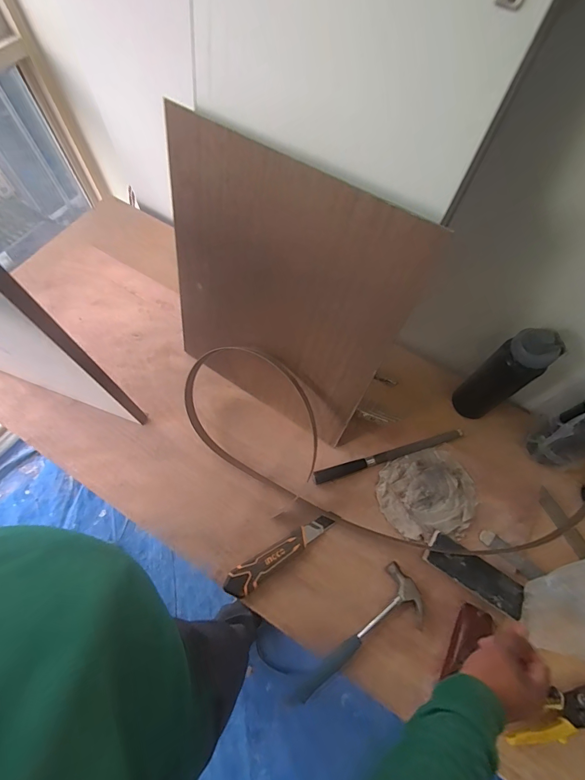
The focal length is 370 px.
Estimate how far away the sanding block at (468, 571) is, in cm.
64.2
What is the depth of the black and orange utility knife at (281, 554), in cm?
65.4
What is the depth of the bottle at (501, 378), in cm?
68.6
